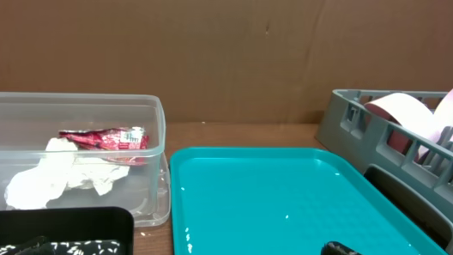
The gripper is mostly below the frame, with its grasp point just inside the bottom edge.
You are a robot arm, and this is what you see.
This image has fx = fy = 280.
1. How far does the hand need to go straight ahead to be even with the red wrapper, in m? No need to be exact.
Roughly 0.34 meters.
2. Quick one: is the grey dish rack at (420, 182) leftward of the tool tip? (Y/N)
N
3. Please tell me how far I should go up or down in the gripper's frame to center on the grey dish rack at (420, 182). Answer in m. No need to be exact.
Shift 0.12 meters down.
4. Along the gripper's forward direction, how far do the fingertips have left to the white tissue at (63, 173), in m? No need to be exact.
Still 0.18 meters.
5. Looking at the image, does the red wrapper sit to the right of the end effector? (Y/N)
N
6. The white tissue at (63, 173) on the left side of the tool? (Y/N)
Y
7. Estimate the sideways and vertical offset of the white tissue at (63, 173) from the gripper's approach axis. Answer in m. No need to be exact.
It's 0.13 meters left and 0.07 meters down in the gripper's frame.
